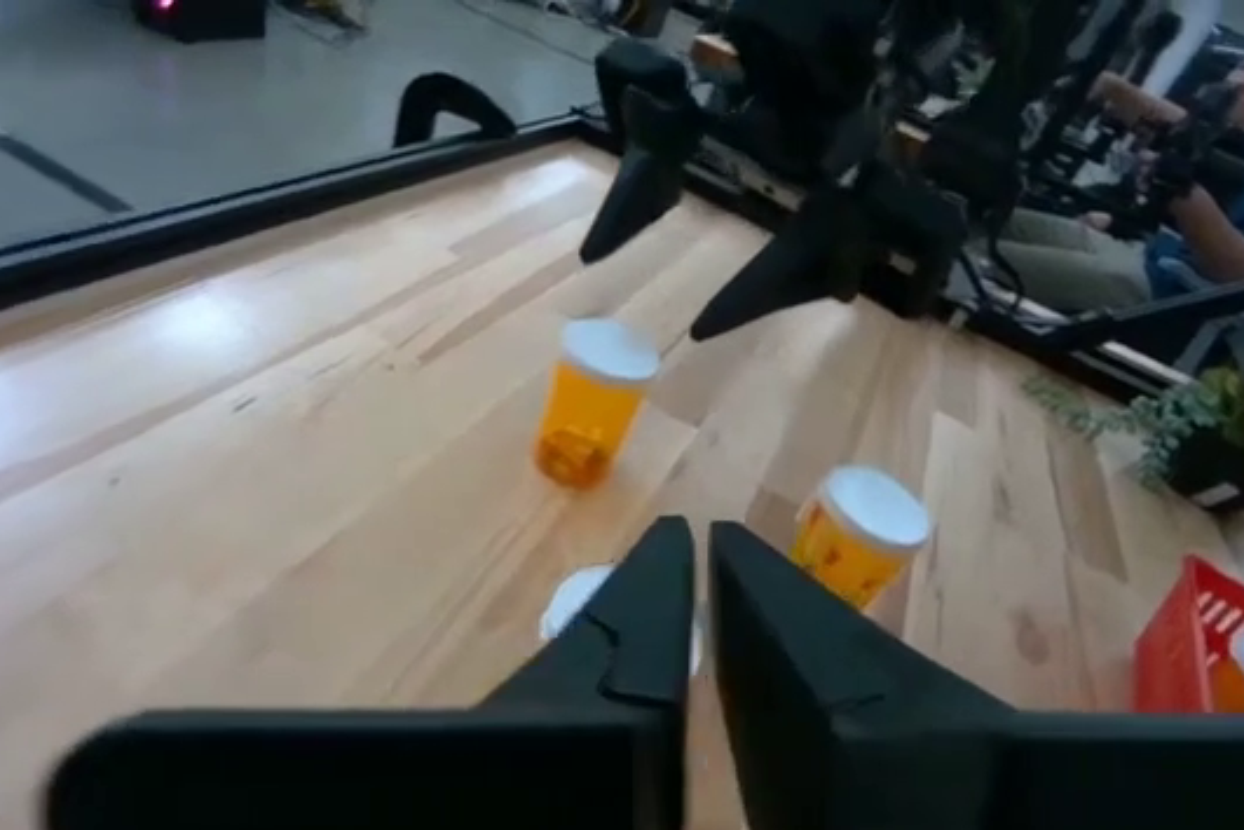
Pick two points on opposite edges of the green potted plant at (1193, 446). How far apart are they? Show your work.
Actual size ~ 8.8 cm
Opposite edges: (1189, 384), (1197, 503)
Size in pixels = sqrt((1197 - 1189)**2 + (503 - 384)**2) = 119 px
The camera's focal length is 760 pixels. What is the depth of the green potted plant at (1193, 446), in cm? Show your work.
Depth = focal length * actual size / size in pixels = 760 * 8.8 / 119 = 56.2 cm
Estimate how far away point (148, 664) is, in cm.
23.0
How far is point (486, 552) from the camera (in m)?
0.31
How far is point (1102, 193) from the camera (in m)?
2.13
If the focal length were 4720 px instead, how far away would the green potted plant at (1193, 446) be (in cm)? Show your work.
Depth = focal length * actual size / size in pixels = 4720 * 8.8 / 119 = 349.0 cm
